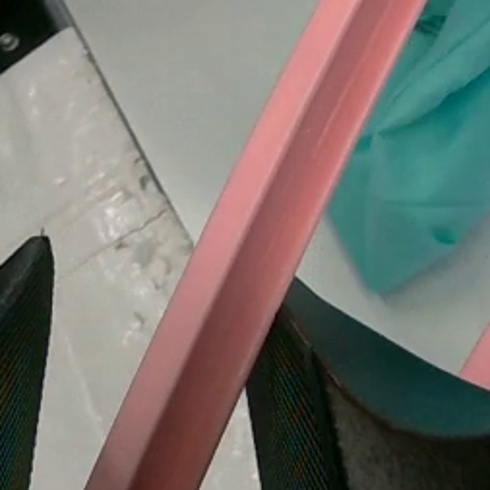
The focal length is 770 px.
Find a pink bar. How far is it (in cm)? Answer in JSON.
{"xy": [183, 396], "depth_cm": 10.1}
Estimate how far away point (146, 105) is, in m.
0.503
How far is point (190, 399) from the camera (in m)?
0.102
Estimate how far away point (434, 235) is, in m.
0.351
